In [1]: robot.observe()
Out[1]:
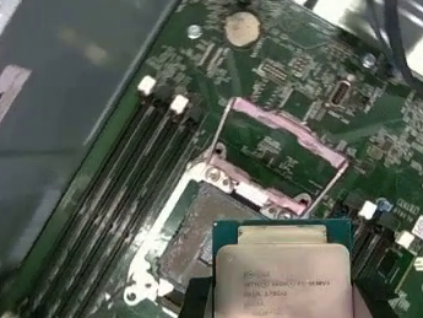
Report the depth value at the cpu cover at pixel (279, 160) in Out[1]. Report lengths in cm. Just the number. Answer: 27.3
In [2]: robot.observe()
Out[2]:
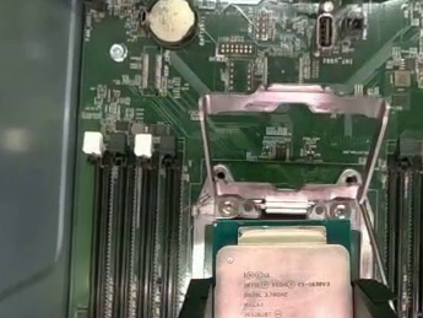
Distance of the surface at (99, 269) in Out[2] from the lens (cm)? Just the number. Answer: 21.4
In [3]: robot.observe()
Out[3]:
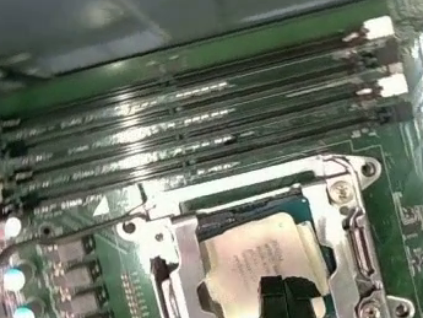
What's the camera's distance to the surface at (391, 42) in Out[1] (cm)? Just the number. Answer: 22.6
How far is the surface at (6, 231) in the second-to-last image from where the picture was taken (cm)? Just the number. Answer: 17.0
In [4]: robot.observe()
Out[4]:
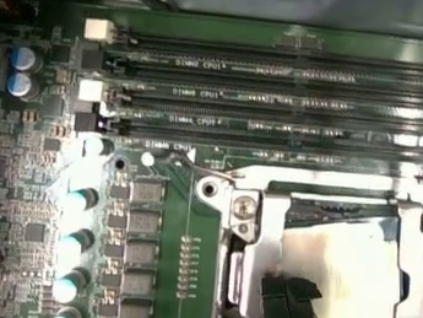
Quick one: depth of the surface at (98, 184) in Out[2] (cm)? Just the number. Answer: 21.3
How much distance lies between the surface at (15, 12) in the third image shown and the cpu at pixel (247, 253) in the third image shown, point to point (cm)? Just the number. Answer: 11.3
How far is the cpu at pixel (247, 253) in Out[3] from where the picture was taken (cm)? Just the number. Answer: 18.2
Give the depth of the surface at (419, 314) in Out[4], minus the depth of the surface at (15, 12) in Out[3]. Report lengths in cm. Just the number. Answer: 5.5
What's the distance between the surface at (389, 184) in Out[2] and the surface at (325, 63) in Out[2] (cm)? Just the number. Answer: 5.8
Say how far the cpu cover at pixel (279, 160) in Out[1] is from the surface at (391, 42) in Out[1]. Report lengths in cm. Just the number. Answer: 8.9
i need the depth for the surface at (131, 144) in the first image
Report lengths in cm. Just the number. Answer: 28.1
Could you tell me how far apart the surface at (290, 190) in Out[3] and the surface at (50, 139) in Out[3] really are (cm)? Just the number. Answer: 9.3
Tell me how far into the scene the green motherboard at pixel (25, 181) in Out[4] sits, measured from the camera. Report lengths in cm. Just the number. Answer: 17.7
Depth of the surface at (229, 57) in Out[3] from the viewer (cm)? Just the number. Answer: 18.2
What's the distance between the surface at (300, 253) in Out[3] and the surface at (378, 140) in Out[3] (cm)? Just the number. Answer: 5.1
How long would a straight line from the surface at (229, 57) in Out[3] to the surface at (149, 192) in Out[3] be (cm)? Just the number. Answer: 6.0
